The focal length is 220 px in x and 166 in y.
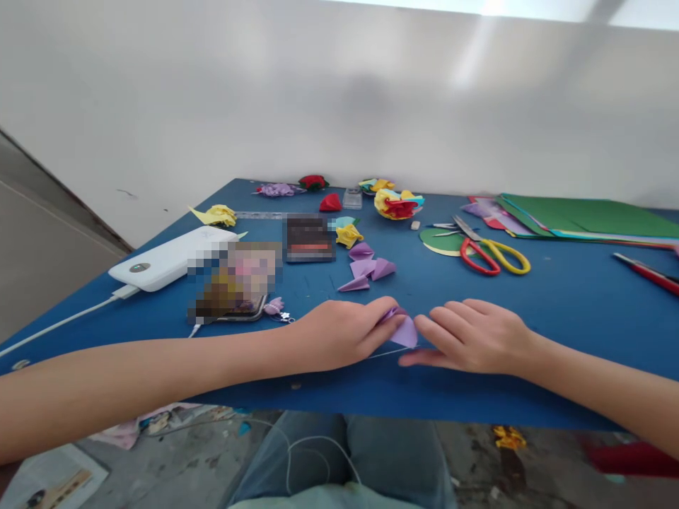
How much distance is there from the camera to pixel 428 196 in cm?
60.6

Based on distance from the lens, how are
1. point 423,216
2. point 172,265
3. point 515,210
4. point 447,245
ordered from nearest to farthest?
point 172,265
point 447,245
point 423,216
point 515,210

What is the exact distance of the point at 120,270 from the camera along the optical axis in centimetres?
28.3

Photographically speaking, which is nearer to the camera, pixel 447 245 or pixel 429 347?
pixel 429 347

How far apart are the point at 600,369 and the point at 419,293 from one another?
0.17 meters

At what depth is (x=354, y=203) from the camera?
0.52 meters

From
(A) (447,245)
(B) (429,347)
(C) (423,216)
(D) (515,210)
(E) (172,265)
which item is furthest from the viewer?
(D) (515,210)

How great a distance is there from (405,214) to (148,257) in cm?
41.5

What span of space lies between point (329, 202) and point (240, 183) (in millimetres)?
290

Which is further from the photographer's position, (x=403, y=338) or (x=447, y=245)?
(x=447, y=245)

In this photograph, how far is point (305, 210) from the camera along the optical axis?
0.50m

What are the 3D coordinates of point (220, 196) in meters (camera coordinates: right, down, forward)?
(-0.279, -0.181, 0.536)

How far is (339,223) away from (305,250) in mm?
94

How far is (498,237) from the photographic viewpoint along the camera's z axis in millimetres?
435

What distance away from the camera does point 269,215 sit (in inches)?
18.41

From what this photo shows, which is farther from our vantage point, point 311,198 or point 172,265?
point 311,198

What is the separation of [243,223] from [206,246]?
0.410 feet

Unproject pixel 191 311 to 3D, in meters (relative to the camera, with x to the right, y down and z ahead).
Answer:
(-0.167, 0.086, 0.259)

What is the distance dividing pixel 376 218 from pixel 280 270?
0.837ft

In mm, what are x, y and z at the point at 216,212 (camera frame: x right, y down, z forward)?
(-214, -97, 398)

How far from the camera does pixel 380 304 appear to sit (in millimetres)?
202

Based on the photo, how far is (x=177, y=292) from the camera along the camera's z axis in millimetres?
278

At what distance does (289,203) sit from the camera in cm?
52.7
